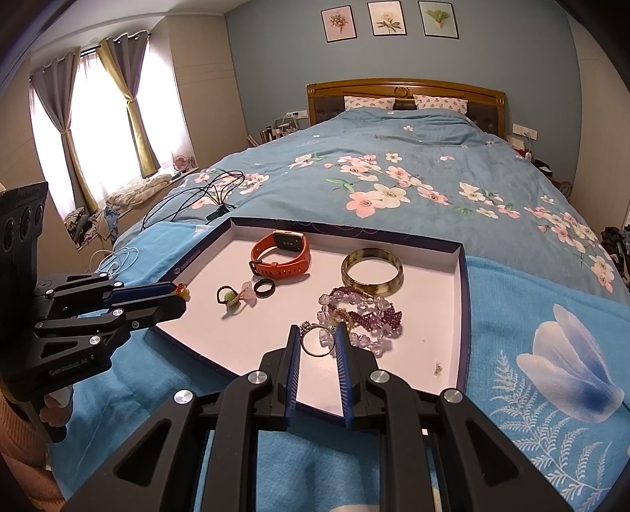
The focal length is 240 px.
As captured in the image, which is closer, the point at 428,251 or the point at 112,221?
the point at 428,251

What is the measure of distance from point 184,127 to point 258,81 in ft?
3.19

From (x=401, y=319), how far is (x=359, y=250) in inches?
3.63

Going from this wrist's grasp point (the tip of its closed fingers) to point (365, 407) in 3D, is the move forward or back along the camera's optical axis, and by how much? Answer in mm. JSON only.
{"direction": "back", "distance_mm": 60}

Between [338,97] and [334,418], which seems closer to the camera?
[334,418]

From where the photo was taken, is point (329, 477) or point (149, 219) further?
point (149, 219)

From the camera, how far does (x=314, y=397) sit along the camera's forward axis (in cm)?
15.4

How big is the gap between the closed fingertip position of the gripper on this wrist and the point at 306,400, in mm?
58

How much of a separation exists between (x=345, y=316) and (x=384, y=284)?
4.7cm

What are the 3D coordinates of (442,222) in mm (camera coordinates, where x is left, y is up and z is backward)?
(-243, 96, -413)

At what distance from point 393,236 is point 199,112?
2.62m

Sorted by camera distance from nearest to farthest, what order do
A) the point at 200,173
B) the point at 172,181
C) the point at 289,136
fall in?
the point at 200,173 → the point at 289,136 → the point at 172,181

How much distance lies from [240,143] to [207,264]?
279.7 cm

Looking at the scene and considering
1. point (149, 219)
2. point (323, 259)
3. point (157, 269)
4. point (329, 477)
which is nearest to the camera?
point (329, 477)

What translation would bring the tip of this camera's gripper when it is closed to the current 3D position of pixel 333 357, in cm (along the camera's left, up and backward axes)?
(-1.2, -2.8, -4.8)

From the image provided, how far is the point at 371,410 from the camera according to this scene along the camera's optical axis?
0.223ft

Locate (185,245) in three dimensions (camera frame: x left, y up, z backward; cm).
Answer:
(19.7, 4.1, -32.6)

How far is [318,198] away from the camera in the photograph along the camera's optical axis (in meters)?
0.50

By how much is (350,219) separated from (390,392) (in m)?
0.41

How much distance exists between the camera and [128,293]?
0.13 meters

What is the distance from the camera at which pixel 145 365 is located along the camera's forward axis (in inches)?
7.23

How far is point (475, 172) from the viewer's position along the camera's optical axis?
71.0 cm

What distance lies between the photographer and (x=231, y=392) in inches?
2.75

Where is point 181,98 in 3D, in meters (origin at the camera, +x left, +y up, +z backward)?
(1.317, 1.704, -1.621)

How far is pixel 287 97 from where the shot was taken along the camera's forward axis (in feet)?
6.68

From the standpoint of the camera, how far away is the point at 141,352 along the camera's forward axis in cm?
19.6

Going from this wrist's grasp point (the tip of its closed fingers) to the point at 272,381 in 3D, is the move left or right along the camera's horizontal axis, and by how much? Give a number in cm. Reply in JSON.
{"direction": "left", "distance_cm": 1.7}
